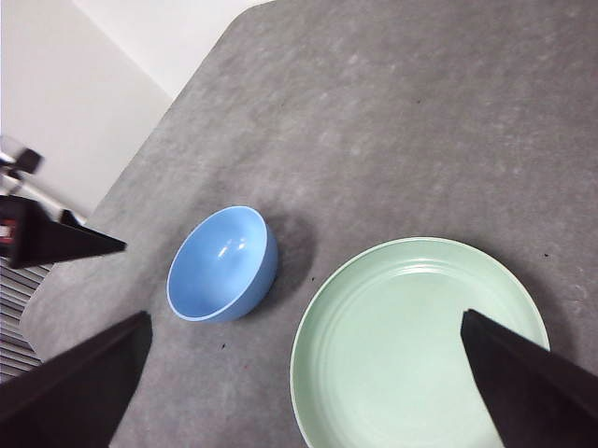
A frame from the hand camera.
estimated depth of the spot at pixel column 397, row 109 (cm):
50
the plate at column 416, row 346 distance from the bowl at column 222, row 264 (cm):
25
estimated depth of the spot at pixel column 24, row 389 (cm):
8
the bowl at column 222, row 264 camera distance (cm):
50
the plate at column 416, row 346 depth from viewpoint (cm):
34
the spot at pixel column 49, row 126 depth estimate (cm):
129
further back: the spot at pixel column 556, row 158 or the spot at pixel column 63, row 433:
spot at pixel column 556, row 158
